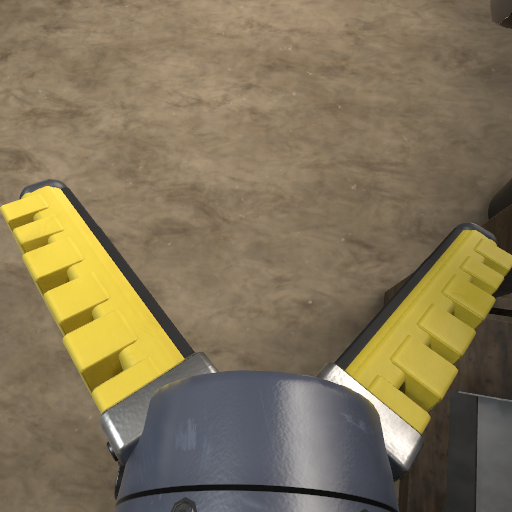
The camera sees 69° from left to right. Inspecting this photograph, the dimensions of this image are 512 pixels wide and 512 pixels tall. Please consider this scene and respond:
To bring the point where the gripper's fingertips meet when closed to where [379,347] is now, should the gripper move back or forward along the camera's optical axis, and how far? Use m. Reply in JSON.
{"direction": "back", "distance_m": 0.039}

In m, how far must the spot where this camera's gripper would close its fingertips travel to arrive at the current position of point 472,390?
0.73

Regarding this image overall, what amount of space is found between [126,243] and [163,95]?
0.51 m

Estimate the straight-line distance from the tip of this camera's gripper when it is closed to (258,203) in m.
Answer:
0.97

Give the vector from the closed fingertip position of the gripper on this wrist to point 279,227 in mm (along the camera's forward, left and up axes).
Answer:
(936, -64, 71)

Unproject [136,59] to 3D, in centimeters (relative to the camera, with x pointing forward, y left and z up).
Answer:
(126.1, 40.3, 66.3)

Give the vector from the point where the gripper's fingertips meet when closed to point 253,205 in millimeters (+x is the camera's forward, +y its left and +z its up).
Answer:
(961, 10, 137)

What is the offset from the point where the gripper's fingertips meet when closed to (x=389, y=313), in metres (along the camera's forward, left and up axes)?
(-0.031, -0.030, -0.024)

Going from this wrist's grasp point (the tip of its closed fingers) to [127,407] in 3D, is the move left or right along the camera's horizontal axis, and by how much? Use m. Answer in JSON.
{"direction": "left", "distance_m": 0.025}

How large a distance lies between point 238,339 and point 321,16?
107.2 cm

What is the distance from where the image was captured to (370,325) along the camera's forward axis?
0.289ft

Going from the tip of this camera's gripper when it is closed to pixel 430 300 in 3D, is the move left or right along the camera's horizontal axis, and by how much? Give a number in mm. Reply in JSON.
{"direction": "right", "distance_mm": 41}

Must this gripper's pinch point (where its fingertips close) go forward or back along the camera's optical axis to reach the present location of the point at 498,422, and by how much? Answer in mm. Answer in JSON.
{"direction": "forward", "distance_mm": 539}

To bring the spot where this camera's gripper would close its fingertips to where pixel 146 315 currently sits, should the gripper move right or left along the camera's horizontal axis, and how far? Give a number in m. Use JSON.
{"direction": "left", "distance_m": 0.027}

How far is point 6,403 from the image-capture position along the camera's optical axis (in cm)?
100.5

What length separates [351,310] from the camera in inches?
38.57

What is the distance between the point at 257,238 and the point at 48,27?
1.11m

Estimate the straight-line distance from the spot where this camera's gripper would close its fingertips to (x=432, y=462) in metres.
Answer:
0.72

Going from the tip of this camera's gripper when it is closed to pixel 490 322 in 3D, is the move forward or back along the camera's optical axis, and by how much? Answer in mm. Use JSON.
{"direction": "forward", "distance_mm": 586}

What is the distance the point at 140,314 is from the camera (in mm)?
82
